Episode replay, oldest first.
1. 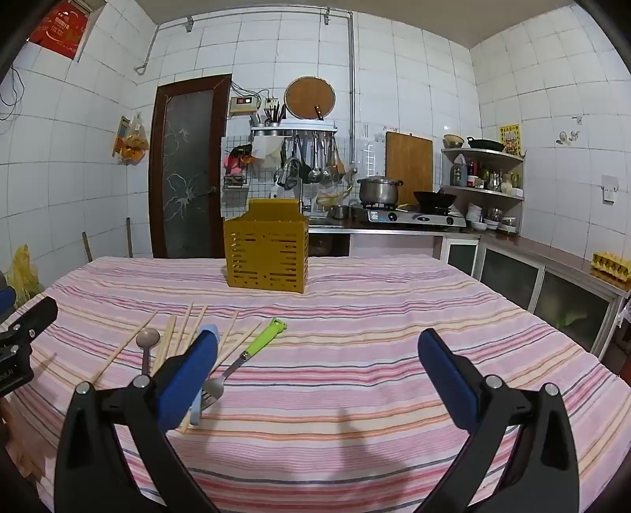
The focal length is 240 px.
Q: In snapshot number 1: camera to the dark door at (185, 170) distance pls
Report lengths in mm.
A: 1566
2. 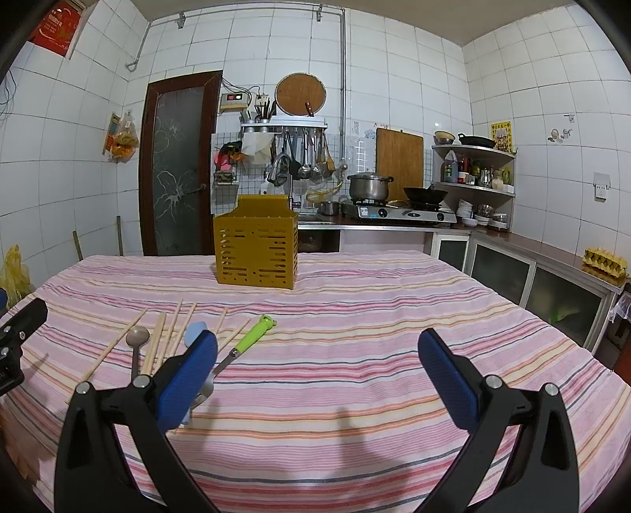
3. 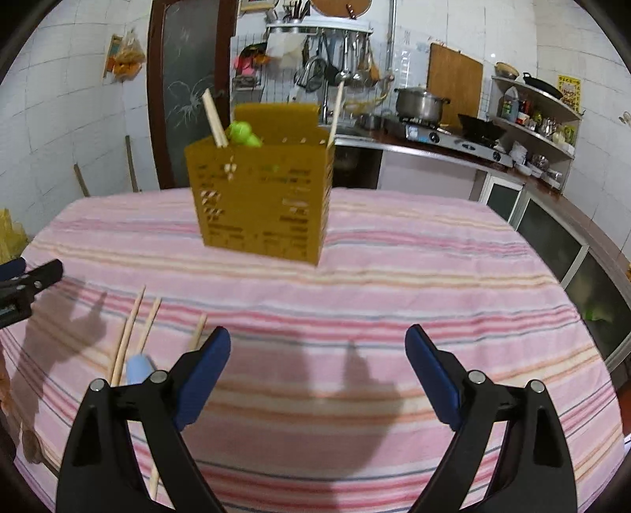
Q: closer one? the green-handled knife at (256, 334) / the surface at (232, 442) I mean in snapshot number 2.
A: surface at (232, 442)
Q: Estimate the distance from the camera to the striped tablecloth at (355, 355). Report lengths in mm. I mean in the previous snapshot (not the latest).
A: 259
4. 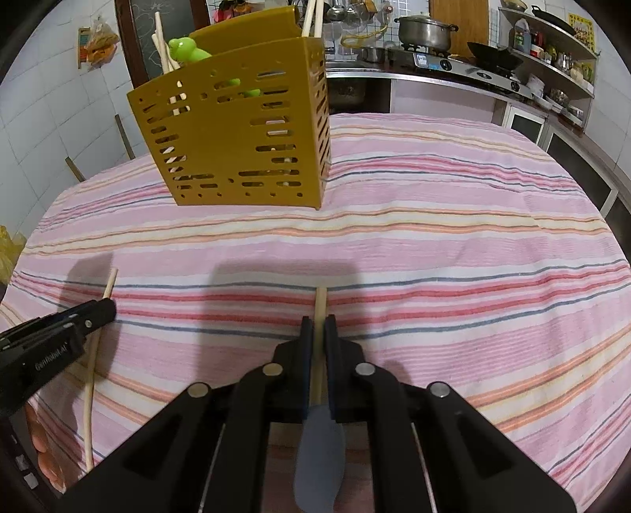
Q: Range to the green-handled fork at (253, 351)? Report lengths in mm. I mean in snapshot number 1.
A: 262
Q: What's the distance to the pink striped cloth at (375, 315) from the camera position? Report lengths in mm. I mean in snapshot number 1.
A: 353
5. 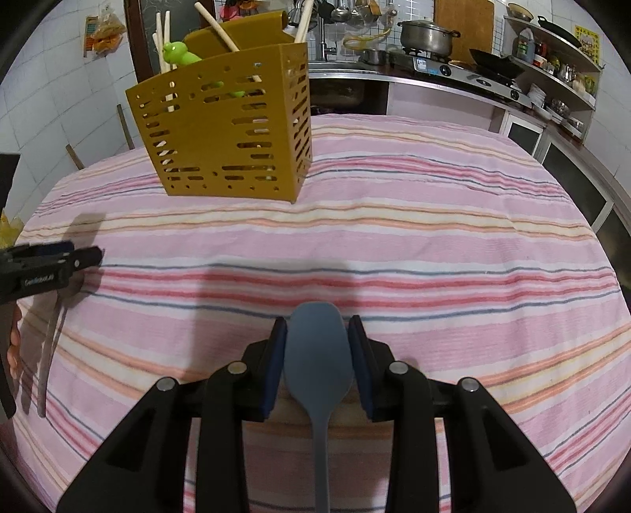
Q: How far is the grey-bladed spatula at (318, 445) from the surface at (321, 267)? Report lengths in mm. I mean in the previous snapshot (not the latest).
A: 100
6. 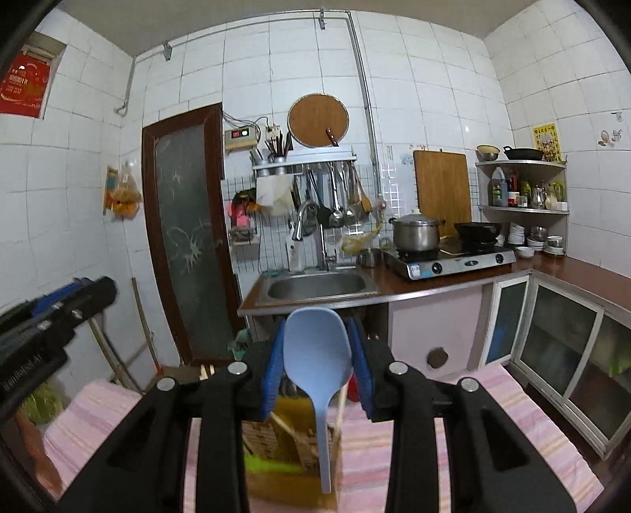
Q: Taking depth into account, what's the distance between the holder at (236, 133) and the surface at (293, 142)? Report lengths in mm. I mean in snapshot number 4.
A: 42
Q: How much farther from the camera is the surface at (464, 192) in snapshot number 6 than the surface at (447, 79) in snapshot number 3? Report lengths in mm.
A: 346
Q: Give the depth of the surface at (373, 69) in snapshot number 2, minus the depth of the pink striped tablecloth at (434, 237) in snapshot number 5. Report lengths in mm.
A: 1345
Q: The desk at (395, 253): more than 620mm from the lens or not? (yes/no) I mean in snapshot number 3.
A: No.
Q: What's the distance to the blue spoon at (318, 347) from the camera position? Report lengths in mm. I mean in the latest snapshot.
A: 103
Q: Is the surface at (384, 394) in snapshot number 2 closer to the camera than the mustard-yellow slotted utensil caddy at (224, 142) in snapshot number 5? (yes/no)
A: No.
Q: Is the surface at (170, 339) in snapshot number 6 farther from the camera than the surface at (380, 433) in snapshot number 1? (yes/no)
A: Yes.
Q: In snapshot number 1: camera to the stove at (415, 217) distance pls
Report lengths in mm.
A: 1330
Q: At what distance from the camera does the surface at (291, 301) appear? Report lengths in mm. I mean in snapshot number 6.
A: 962
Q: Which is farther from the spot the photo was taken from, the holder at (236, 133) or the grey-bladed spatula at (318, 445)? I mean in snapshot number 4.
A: holder
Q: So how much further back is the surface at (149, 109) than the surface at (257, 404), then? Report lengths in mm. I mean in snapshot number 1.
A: 1153
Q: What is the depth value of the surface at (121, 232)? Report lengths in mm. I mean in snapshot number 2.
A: 1524
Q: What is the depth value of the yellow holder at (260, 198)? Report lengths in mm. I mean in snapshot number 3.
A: 235
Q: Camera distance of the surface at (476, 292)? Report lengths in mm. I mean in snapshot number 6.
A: 1044
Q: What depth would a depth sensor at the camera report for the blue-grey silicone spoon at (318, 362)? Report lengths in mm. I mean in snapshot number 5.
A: 96
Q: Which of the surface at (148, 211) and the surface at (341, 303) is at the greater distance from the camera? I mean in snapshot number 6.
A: surface at (148, 211)
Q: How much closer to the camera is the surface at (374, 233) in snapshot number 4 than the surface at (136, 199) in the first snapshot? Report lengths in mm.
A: 1379
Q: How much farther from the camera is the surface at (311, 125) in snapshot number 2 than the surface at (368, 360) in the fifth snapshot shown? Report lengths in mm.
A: 1434
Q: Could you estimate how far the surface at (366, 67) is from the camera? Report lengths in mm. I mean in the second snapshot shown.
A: 1494
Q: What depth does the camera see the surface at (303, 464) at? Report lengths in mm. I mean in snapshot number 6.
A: 261
